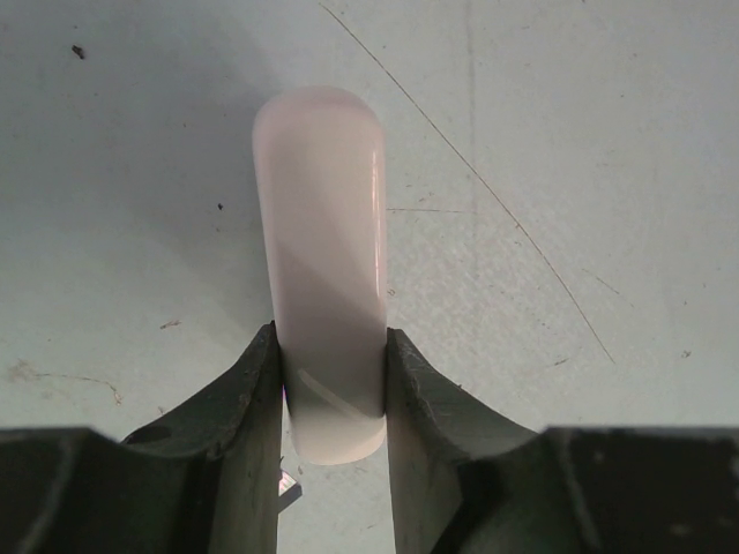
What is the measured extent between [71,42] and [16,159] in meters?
0.042

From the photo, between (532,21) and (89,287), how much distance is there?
183 millimetres

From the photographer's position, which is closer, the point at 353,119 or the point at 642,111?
the point at 353,119

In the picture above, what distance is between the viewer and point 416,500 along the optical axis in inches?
3.74

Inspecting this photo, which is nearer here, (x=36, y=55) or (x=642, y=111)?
(x=36, y=55)

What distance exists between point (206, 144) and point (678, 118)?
18.0 centimetres

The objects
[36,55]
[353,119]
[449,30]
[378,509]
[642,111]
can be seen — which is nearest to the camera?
[353,119]

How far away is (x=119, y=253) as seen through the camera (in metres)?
0.169

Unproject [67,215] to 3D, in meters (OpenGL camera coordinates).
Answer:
(-0.102, 0.021, -0.162)

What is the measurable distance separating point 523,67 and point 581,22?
0.026m

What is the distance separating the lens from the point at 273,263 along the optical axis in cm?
11.2

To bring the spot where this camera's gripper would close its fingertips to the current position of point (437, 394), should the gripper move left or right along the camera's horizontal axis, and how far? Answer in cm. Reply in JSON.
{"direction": "right", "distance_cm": 2.2}

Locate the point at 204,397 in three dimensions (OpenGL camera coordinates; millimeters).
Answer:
(-31, -22, -91)

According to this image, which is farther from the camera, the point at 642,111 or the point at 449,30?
the point at 642,111

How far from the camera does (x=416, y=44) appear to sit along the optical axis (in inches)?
6.71

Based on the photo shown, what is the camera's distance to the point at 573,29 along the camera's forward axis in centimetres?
18.0

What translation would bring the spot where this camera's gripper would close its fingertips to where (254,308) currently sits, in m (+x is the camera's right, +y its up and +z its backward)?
(-0.034, 0.006, -0.036)

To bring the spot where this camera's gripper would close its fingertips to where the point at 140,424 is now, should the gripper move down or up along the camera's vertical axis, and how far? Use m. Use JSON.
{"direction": "down", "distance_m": 0.040}

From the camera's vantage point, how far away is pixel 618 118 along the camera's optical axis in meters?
0.194

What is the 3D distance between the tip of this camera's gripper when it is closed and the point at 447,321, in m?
0.069

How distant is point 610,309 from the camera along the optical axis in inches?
8.63

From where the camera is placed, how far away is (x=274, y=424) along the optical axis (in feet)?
0.387

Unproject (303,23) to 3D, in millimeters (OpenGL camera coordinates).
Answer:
(-22, 83, -161)

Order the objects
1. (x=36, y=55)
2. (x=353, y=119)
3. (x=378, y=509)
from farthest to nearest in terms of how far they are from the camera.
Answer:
1. (x=378, y=509)
2. (x=36, y=55)
3. (x=353, y=119)

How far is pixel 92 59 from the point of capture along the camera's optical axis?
151 millimetres

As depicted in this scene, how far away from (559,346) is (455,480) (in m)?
0.173

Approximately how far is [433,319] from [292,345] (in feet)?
0.303
